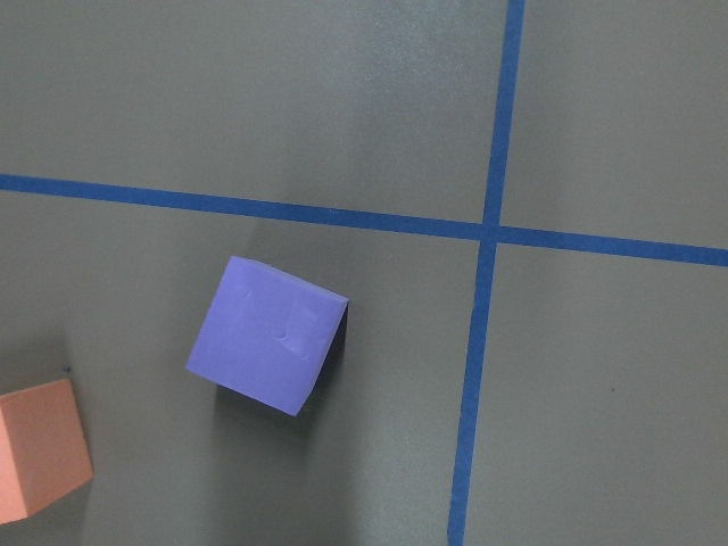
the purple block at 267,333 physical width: 63mm
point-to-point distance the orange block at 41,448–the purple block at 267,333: 147mm
